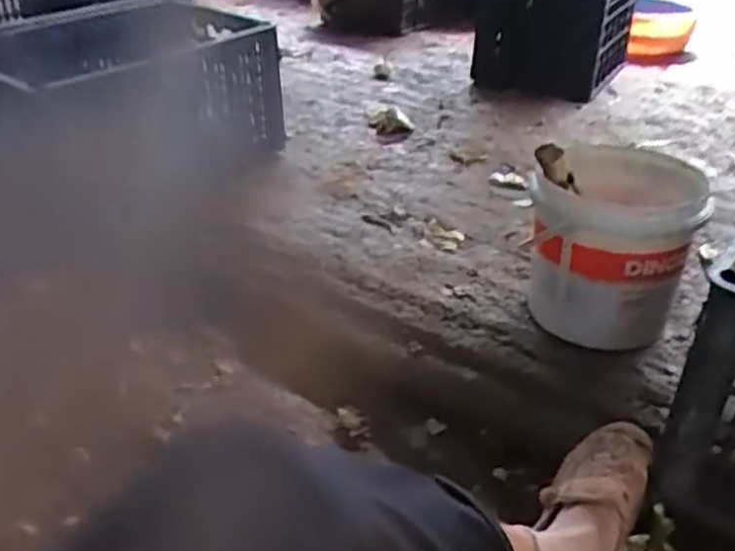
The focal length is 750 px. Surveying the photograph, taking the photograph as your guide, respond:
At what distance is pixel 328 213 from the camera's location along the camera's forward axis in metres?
1.15

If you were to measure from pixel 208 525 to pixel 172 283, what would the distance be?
0.87 meters

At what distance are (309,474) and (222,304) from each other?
81.1 centimetres

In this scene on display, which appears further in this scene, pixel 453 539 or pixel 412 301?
pixel 412 301

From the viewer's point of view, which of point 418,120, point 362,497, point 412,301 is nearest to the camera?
point 362,497

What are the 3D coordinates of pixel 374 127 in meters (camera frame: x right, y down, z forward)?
(0.014, -0.281, 1.417)

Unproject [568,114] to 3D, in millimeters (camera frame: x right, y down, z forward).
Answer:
(407, -327, 1499)

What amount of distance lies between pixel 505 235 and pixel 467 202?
0.11m

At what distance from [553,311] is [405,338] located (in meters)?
0.18

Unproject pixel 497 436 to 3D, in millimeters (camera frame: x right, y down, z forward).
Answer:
(151, 188, 867)

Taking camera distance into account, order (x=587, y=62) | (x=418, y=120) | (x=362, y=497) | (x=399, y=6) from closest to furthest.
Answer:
1. (x=362, y=497)
2. (x=418, y=120)
3. (x=587, y=62)
4. (x=399, y=6)

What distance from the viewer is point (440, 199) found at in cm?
117.7

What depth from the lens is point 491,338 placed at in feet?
2.90

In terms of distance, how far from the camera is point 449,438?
880mm

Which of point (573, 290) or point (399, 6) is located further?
point (399, 6)

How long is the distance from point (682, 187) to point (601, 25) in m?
0.76

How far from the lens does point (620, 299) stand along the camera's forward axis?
804 millimetres

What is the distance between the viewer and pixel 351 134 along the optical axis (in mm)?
1409

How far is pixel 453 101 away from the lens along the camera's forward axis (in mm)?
1546

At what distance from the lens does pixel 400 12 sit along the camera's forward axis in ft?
6.27

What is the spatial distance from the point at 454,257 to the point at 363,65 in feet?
2.52

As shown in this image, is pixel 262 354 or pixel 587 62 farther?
pixel 587 62

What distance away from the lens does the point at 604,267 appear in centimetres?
78.6
